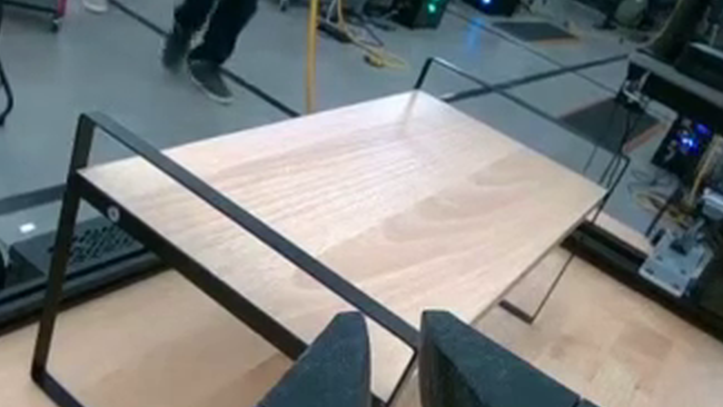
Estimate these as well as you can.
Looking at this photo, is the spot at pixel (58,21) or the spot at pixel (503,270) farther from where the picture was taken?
the spot at pixel (58,21)
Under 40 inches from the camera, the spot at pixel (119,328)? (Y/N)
Y
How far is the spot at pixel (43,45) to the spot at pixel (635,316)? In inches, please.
109.0 inches
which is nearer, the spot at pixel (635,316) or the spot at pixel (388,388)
the spot at pixel (388,388)
